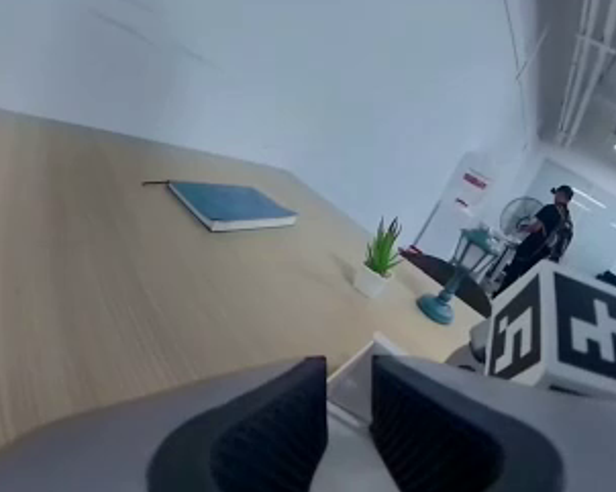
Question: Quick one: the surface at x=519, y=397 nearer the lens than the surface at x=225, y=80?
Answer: yes

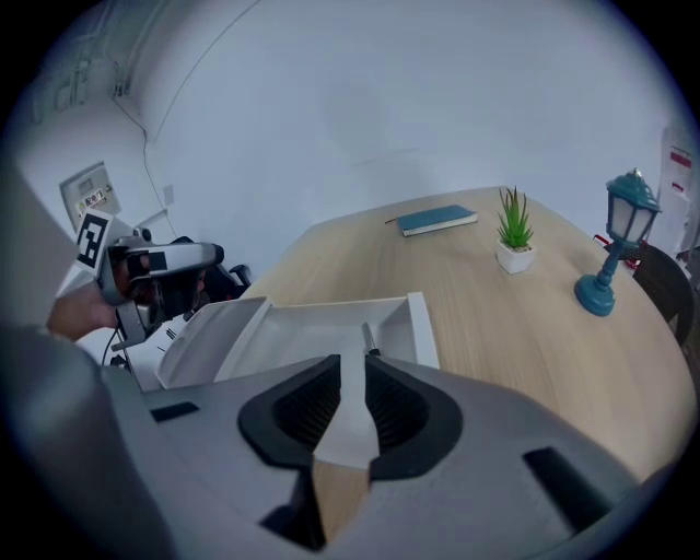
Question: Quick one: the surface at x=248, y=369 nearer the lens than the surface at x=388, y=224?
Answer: yes

